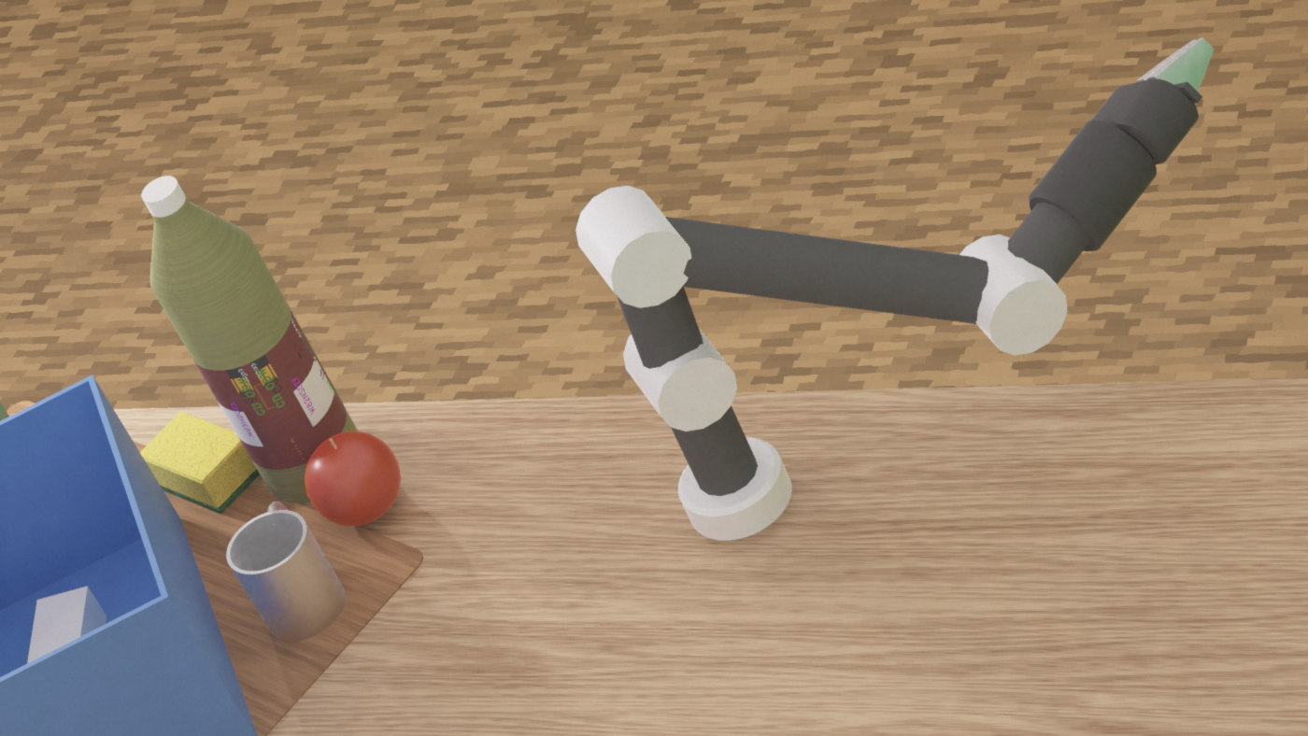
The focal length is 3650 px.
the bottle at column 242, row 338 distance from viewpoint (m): 2.9
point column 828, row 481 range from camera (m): 2.8
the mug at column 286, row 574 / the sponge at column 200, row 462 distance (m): 0.2
